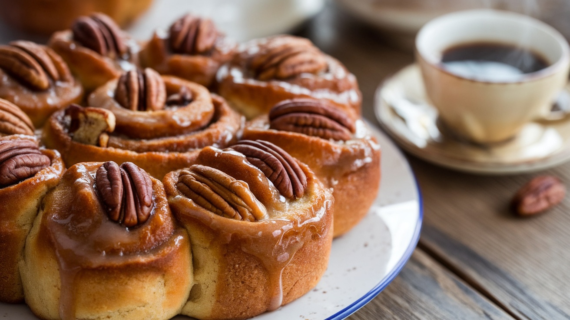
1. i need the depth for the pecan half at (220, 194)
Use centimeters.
Around 32.7 centimeters
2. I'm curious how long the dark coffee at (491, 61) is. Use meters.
Around 0.056 meters
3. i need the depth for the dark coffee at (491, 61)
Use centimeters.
Around 47.9 centimeters
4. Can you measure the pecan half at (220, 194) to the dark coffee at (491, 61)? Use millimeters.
Around 211 millimeters
